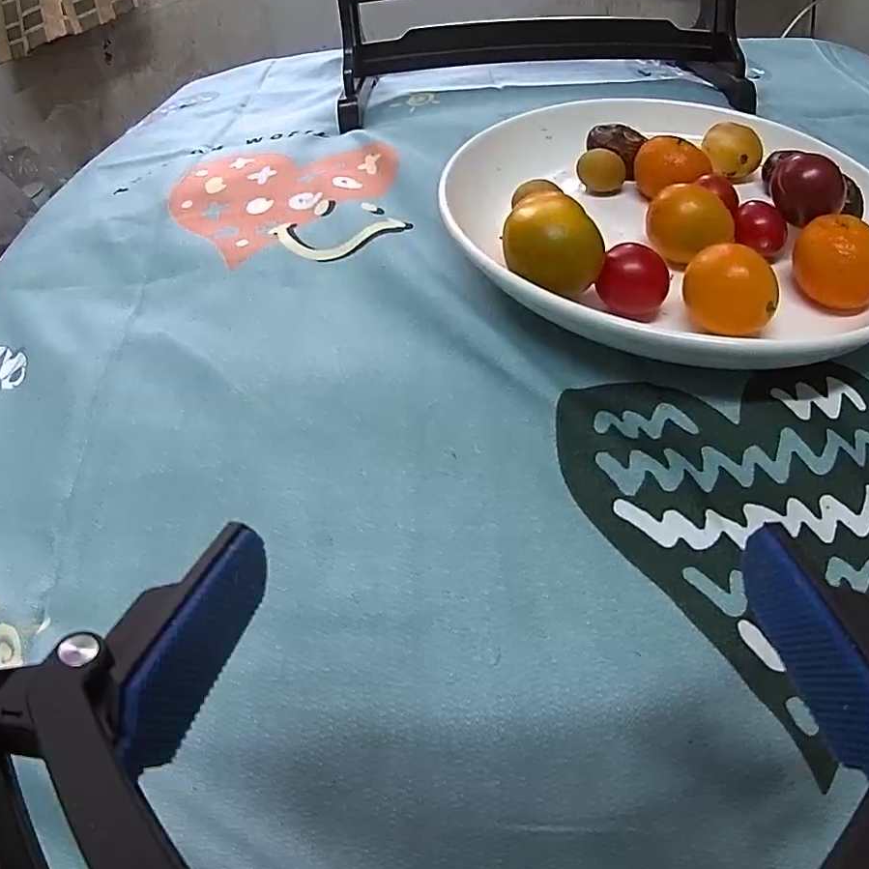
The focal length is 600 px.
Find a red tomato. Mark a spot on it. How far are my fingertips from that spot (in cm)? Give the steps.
Where the fingertips would meet: at (501, 511), depth ≈ 13.1 cm
Red tomato: at (633, 282), depth ≈ 23.3 cm
Forward = object depth − fingertip depth = 23.3 − 13.1 = 10.2 cm
Right of the fingertips ≈ 5.3 cm
Down from the fingertips ≈ -6.4 cm
Distance = √(forward² + right² + down²) = √(10.2² + 5.3² + (-6.4)²) = 13.2 cm
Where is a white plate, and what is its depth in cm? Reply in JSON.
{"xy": [541, 143], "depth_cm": 35.8}
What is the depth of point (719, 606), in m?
0.161
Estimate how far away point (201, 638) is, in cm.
8.1
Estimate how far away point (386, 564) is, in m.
0.175
